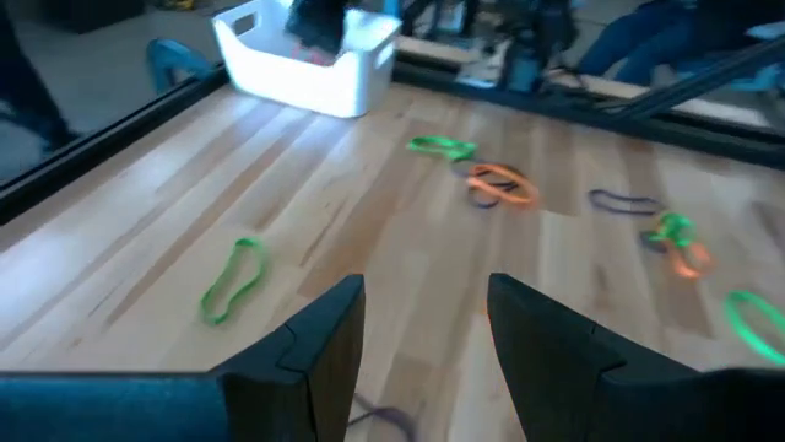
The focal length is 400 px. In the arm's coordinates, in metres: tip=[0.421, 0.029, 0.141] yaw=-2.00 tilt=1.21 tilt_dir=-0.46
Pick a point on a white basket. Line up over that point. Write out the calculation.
White basket: at (339, 90)
Where the gripper would land: below the image
Gap right in the image ~ -0.067 m
Gap up in the image ~ 0.364 m
Image right, in the arm's axes = (cos(yaw), sin(yaw)) = (cos(-2.00), sin(-2.00)) = (-0.416, -0.909)
Image up, in the arm's axes = (-sin(yaw), cos(yaw)) = (0.909, -0.416)
Move = gap right * image right + gap up * image up = -0.067 * (-0.416, -0.909) + 0.364 * (0.909, -0.416) = (0.359, -0.091) m
Goal = tip + move = (0.421, 0.029) + (0.359, -0.091) = (0.780, -0.062) m
Distance to move = sqrt(0.359**2 + (-0.091)**2) = 0.370 m
Lined up already (within 0.02 m)? 0.370 >= 0.02, so no
